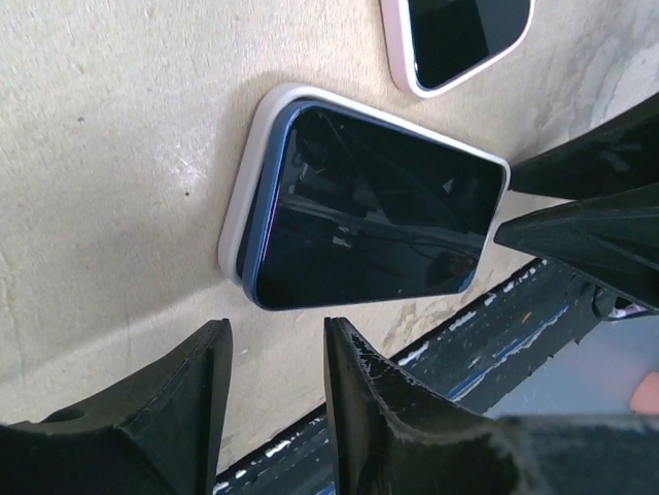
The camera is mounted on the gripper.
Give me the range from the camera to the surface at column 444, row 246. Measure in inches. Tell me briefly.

Maybe 8.6 inches.

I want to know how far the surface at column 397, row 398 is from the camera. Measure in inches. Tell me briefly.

It's roughly 3.2 inches from the lens.

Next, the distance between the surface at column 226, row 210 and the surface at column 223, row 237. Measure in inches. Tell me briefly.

Roughly 0.4 inches.

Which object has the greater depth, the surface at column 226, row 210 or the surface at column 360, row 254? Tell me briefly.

The surface at column 360, row 254 lies farther out.

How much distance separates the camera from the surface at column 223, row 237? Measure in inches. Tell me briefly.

6.2 inches or so.

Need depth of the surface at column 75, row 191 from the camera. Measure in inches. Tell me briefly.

The depth is 4.8 inches.

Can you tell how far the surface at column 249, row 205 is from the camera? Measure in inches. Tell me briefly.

About 5.9 inches from the camera.

